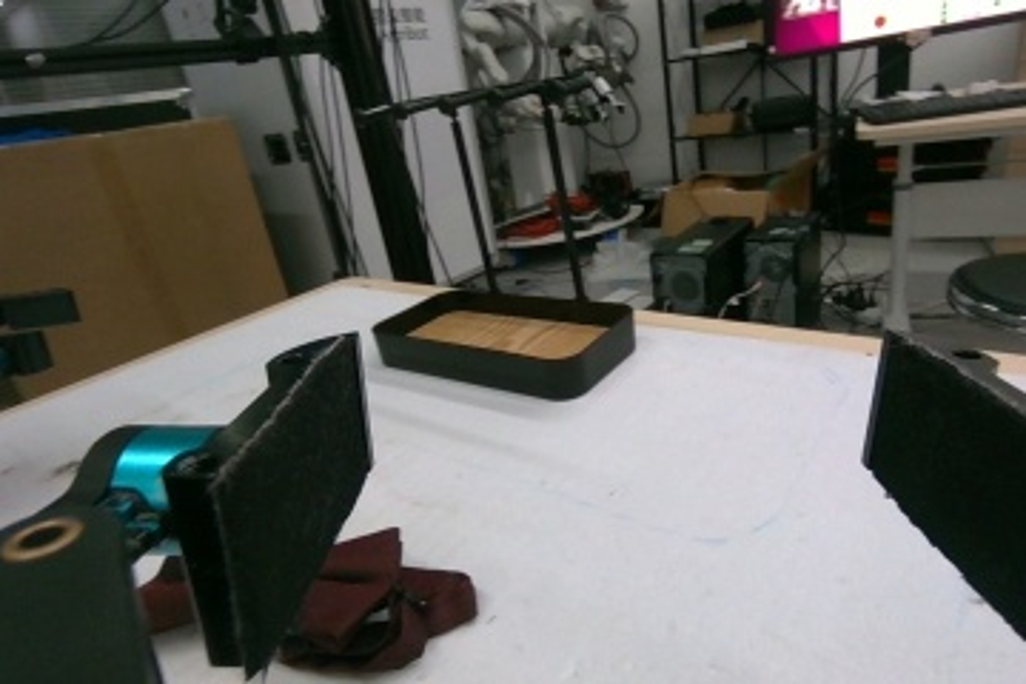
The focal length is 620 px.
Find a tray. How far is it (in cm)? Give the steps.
Position in the image: (554, 337)
Edge pixels: (374, 332), (629, 355)
Size in pixels = sqrt((629 - 374)^2 + (355 - 332)^2) = 256 px
Physical size: about 20.1 cm
Depth = focal length * physical size / size in pixels = 620 * 20.1 / 256 = 48.7 cm
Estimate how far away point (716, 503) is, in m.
0.287
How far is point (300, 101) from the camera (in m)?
1.314
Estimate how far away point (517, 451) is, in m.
0.355
